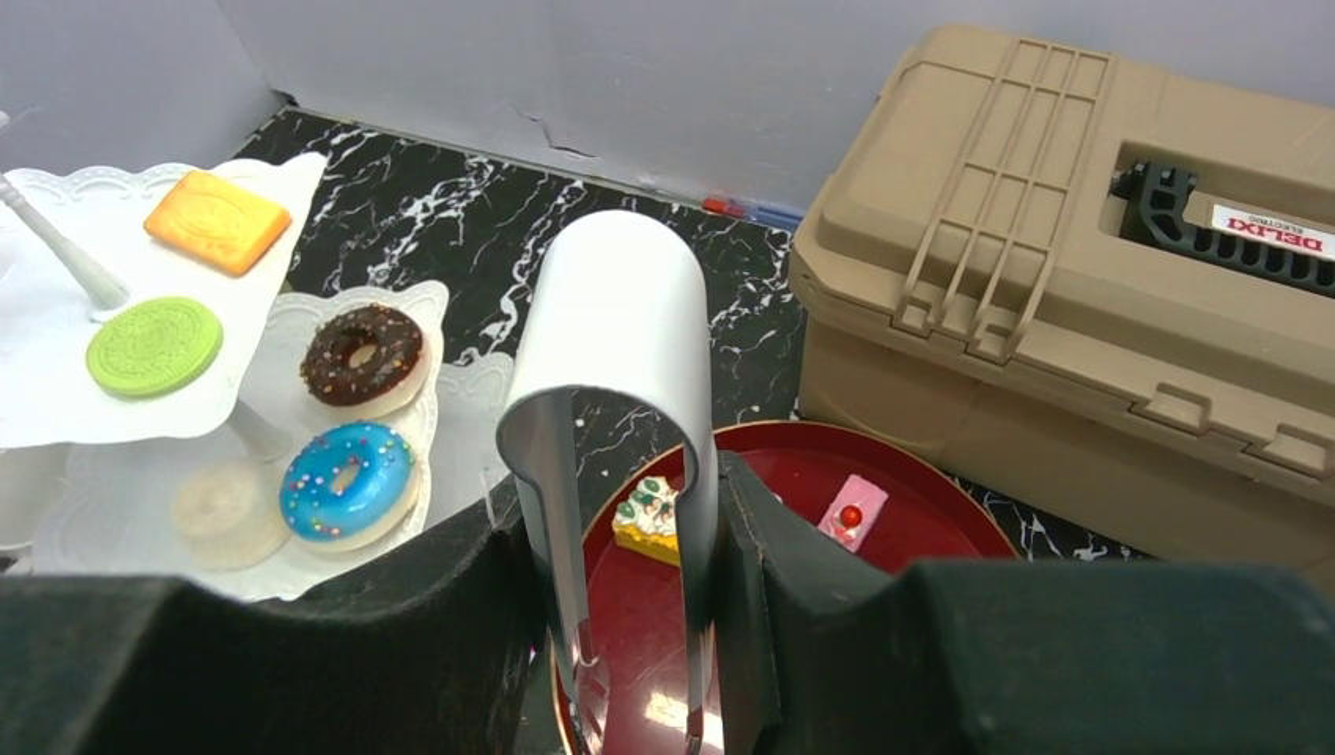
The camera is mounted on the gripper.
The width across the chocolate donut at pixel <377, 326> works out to 2.5 in.
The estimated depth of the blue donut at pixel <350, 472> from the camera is 13.1 in.
